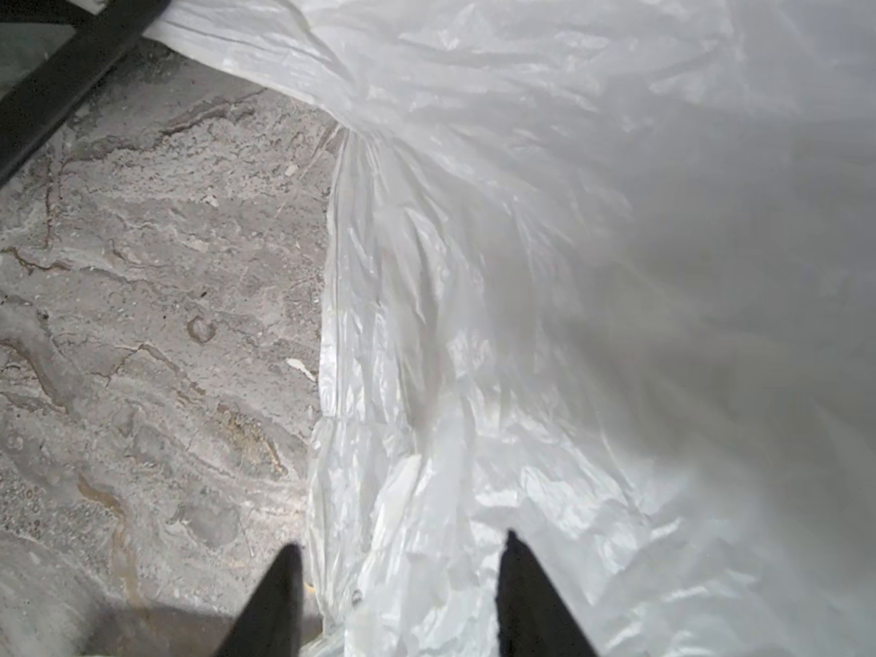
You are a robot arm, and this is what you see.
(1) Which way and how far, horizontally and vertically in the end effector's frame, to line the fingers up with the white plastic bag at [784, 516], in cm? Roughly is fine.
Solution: Right by 12 centimetres, then down by 5 centimetres.
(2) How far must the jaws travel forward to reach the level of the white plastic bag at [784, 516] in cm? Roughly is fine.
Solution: ~5 centimetres.
